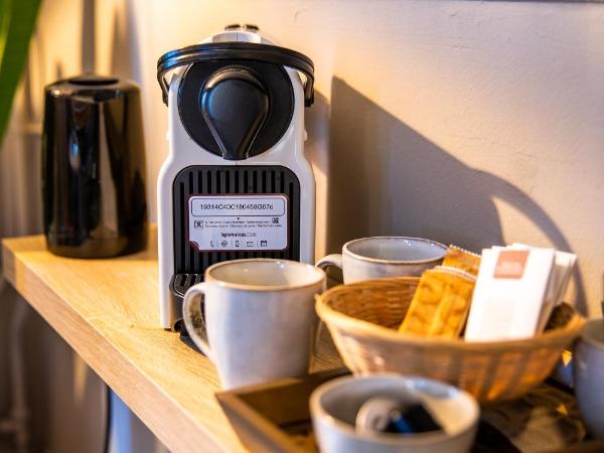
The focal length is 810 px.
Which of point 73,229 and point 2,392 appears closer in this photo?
point 73,229

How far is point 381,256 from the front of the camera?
0.85 meters

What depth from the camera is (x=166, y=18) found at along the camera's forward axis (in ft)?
4.84

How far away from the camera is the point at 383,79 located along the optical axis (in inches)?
39.8

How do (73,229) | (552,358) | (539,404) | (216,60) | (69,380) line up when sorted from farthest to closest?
(69,380) > (73,229) > (216,60) > (539,404) > (552,358)

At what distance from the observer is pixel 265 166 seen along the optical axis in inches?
36.1

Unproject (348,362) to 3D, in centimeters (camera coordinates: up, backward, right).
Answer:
(-10, -61, 4)

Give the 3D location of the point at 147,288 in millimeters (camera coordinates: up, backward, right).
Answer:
(-87, -1142, -217)

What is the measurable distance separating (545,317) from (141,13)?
1180 mm

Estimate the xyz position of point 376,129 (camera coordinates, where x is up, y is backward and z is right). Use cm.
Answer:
(12, -103, 10)

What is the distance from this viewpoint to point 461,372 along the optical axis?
0.56m

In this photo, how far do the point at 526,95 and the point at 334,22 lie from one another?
1.17 feet

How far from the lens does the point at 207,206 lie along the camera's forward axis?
91 centimetres

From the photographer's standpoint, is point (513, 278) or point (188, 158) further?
point (188, 158)

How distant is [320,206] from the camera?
3.81ft

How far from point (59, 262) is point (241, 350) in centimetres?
70

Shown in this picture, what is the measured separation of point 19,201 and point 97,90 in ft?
2.51

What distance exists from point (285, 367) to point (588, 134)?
0.35 metres

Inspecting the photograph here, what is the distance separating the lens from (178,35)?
1.44 m

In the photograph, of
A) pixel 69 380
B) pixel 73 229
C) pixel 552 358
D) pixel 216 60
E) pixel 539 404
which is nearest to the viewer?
pixel 552 358

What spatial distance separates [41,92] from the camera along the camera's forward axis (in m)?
1.93

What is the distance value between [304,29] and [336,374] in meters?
0.61
